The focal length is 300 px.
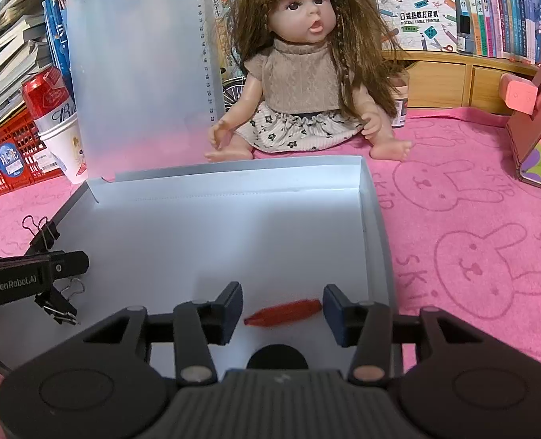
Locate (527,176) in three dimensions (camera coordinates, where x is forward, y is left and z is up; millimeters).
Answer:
(213, -260, 44)

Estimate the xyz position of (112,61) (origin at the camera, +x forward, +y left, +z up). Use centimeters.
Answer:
(31.0, 21.2, 20.8)

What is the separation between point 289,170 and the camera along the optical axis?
0.816 feet

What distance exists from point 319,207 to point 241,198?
69 mm

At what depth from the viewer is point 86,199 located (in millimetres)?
290

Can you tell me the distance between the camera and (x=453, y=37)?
29.0 cm

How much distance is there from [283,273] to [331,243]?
0.137ft

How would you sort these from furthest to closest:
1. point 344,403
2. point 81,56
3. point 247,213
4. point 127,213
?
point 81,56 → point 127,213 → point 247,213 → point 344,403

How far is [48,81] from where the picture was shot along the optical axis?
27.6 cm

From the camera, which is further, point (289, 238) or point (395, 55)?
point (395, 55)

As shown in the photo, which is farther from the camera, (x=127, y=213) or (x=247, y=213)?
(x=127, y=213)

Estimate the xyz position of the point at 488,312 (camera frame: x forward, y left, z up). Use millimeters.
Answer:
(143, -136, -59)

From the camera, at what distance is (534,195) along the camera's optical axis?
20.4 cm

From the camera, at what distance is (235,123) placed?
0.318 m

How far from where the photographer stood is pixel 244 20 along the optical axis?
0.835 ft

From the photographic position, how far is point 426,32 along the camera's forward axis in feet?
0.963

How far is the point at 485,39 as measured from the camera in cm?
28.2

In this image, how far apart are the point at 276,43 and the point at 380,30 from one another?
114mm

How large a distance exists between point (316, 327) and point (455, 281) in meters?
0.099

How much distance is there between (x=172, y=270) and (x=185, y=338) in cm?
14.9

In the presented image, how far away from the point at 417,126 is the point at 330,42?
6.19 inches

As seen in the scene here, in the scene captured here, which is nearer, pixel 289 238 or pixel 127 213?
pixel 289 238

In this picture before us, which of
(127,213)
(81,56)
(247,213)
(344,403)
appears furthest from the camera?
(81,56)
